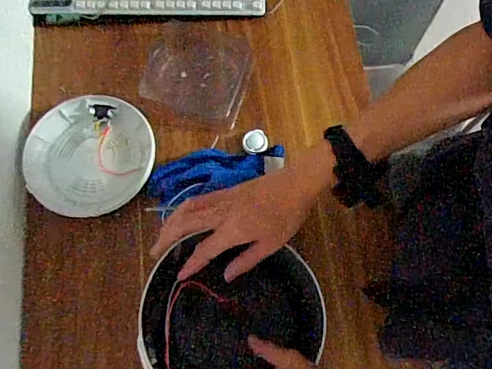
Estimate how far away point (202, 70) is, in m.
0.776
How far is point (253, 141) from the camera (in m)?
0.723
